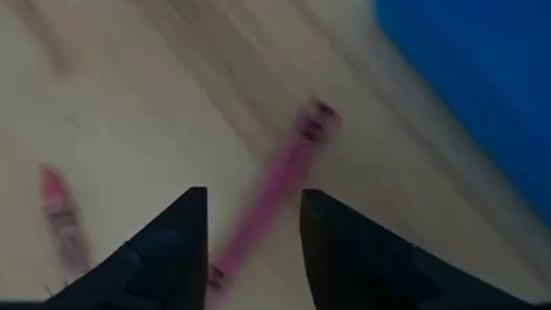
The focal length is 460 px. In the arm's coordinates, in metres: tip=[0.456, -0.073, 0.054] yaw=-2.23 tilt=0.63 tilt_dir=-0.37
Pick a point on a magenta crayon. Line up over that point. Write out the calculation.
Magenta crayon: pixel (275, 186)
Spot straight below the gripper: (276, 214)
Error right in the image ≈ 0.000 m
Error up in the image ≈ 0.009 m
Image right, in the arm's axes = (cos(yaw), sin(yaw)) = (cos(-2.23), sin(-2.23)) = (-0.612, -0.790)
Image up, in the arm's axes = (-sin(yaw), cos(yaw)) = (0.790, -0.612)
Move = error right · image right + error up · image up = 0.000 · (-0.612, -0.790) + 0.009 · (0.790, -0.612) = (0.007, -0.006) m
New position = tip + move = (0.456, -0.073) + (0.007, -0.006) = (0.463, -0.079) m
Length of the move = √(0.007² + (-0.006)²) = 0.009 m
Lined up to begin with (within 0.02 m)? 0.009 < 0.02, so yes
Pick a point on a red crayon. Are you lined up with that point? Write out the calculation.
Red crayon: pixel (64, 214)
Spot straight below the gripper: (276, 214)
Error right in the image ≈ -0.079 m
Error up in the image ≈ -0.001 m
Image right, in the arm's axes = (cos(yaw), sin(yaw)) = (cos(-2.23), sin(-2.23)) = (-0.612, -0.790)
Image up, in the arm's axes = (-sin(yaw), cos(yaw)) = (0.790, -0.612)
Move = error right · image right + error up · image up = -0.079 · (-0.612, -0.790) + (-0.001) · (0.790, -0.612) = (0.048, 0.063) m
New position = tip + move = (0.456, -0.073) + (0.048, 0.063) = (0.504, -0.010) m
Length of the move = √(0.048² + 0.063²) = 0.079 m
Lined up (within 0.02 m)? 0.079 ≥ 0.02, so no
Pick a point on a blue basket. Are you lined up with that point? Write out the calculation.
Blue basket: pixel (536, 26)
Spot straight below the gripper: (276, 214)
Error right in the image ≈ 0.092 m
Error up in the image ≈ 0.064 m
Image right, in the arm's axes = (cos(yaw), sin(yaw)) = (cos(-2.23), sin(-2.23)) = (-0.612, -0.790)
Image up, in the arm's axes = (-sin(yaw), cos(yaw)) = (0.790, -0.612)
Move = error right · image right + error up · image up = 0.092 · (-0.612, -0.790) + 0.064 · (0.790, -0.612) = (-0.006, -0.112) m
New position = tip + move = (0.456, -0.073) + (-0.006, -0.112) = (0.450, -0.185) m
Length of the move = √((-0.006)² + (-0.112)²) = 0.112 m
Lined up (within 0.02 m)? 0.112 ≥ 0.02, so no
